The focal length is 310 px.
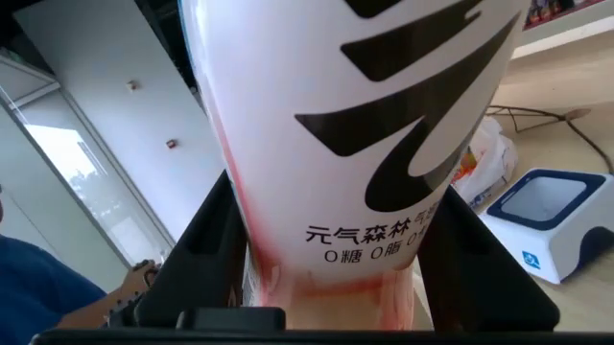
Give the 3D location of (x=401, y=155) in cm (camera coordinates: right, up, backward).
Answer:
(1.8, 0.3, -5.9)

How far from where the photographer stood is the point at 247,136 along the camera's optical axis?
6.0 cm

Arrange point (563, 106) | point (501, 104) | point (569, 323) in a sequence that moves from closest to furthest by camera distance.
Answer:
point (569, 323), point (563, 106), point (501, 104)

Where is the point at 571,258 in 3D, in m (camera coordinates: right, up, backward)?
(0.271, -0.088, -0.317)

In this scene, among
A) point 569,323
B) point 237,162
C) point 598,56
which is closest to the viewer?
point 237,162

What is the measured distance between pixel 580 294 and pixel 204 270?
382 millimetres

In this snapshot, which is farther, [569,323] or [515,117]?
[515,117]

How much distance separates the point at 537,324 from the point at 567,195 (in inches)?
14.04

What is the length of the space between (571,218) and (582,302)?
79 mm

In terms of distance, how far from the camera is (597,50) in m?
0.563

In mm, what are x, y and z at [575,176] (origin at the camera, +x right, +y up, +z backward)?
(303, -6, -349)

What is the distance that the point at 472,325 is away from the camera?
0.221 ft

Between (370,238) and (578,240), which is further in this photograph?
(578,240)

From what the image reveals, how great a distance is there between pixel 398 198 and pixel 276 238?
0.030 meters

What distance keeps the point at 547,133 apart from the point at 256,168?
73.0cm

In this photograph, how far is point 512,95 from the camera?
77.5 cm

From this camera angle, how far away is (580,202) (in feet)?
1.039

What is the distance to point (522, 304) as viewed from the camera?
0.220 ft

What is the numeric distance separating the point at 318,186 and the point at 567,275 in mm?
382

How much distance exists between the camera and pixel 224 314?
6.2 centimetres

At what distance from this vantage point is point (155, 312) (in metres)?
0.065

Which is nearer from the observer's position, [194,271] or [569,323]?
[194,271]

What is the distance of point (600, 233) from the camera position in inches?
12.75
